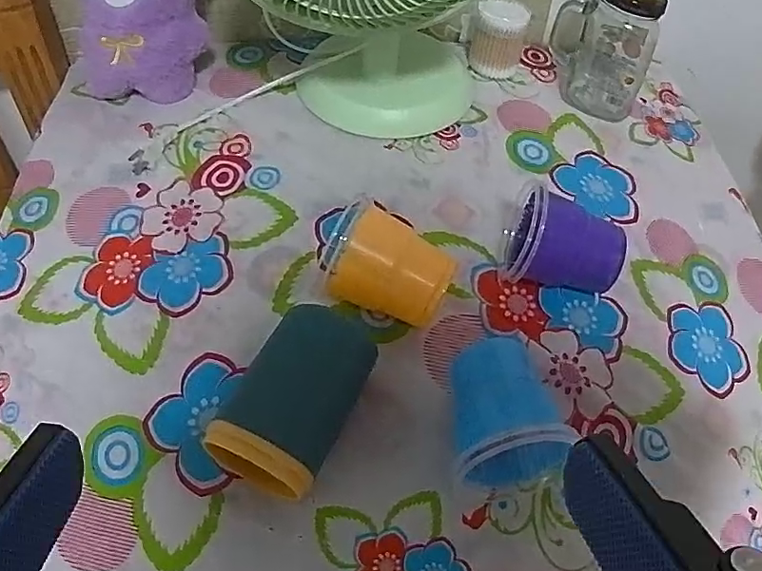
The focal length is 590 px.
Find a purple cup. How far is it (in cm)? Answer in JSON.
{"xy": [567, 238], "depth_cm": 36.7}
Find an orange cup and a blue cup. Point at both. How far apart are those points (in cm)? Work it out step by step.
Orange cup: pixel (386, 265), depth ≈ 36.3 cm
Blue cup: pixel (505, 412), depth ≈ 29.3 cm
Offset in the image plane ≈ 9.7 cm
Depth offset = 36.3 − 29.3 = 7.0 cm
Total distance = √(offset in the image plane² + depth offset²) = √(9.7² + 7.0²) = 12.0 cm
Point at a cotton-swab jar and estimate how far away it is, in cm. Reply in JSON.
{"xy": [500, 37], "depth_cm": 53.3}
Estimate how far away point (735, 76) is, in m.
0.633
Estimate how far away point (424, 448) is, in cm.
34.7
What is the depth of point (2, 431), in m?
0.354
